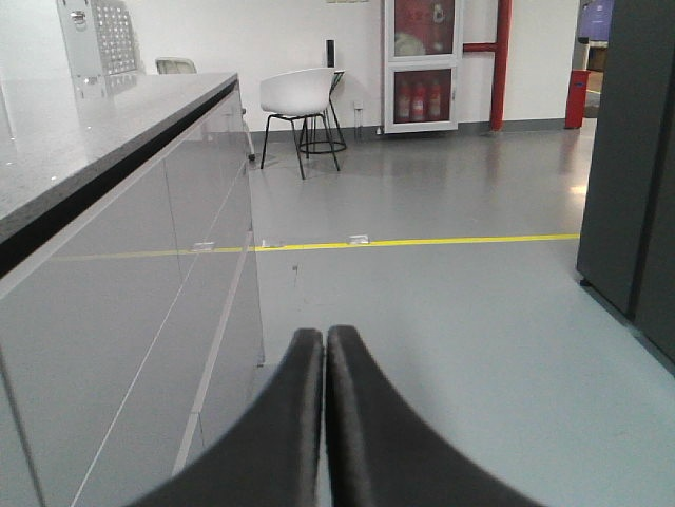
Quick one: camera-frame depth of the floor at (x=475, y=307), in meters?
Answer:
approx. 2.024 m
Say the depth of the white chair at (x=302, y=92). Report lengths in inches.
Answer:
approx. 151.9 in
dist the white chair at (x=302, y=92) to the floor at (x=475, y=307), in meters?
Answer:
approx. 2.381 m
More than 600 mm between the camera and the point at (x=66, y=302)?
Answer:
no
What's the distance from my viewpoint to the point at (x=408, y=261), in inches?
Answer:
approx. 96.6 in
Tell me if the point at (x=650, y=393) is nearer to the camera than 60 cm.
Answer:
no
